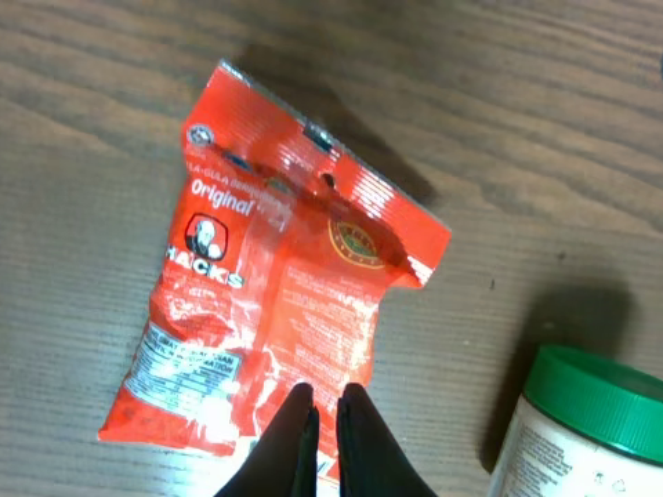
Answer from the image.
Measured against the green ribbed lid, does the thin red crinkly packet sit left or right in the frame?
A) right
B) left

B) left

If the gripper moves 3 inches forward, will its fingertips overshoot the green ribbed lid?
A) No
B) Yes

B) Yes

